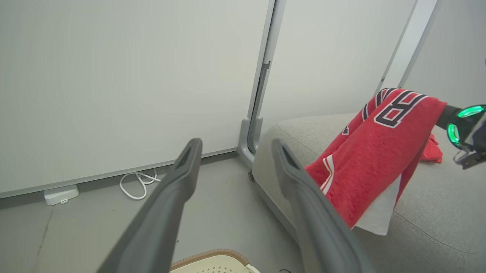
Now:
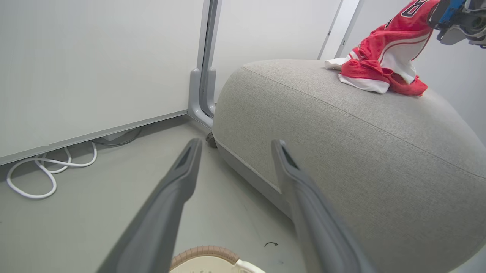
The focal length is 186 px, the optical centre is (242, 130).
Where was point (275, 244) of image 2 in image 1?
[289, 272]
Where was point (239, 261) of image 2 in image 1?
[248, 265]
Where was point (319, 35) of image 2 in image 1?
[370, 82]
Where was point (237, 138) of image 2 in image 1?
[268, 179]
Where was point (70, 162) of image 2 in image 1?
[155, 178]
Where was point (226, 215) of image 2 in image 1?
[253, 239]
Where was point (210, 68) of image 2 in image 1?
[258, 116]
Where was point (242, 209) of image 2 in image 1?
[267, 237]
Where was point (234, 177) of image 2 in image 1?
[266, 209]
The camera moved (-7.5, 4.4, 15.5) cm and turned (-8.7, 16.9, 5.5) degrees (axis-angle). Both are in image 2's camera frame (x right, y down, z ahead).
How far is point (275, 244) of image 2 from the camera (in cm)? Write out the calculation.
Match in image 1: (289, 272)
Lens distortion: small
Corrected for the turn = (289, 272) rotated by (8.7, -16.9, -5.5) degrees = (242, 226)
Shift in x = 242 - 275 = -33 px
Pixels from centre = 242 - 242 = 0 px
Depth = (focal length * move right - pixels from centre * move ahead) / shift = (186 * (-7.5) - 0 * 15.5) / (-33) = (-1395 - 0) / (-33) = -1395 / (-33) = 42.3 cm
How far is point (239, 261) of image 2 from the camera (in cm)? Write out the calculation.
Match in image 1: (248, 265)
Lens distortion: small
Corrected for the turn = (248, 265) rotated by (8.7, -16.9, -5.5) degrees = (205, 230)
Shift in x = 205 - 239 = -34 px
Pixels from centre = 205 - 242 = -37 px
Depth = (focal length * move right - pixels from centre * move ahead) / shift = (186 * (-7.5) - (-37) * 15.5) / (-34) = (-1395 - (-573.5)) / (-34) = -821.5 / (-34) = 24.2 cm
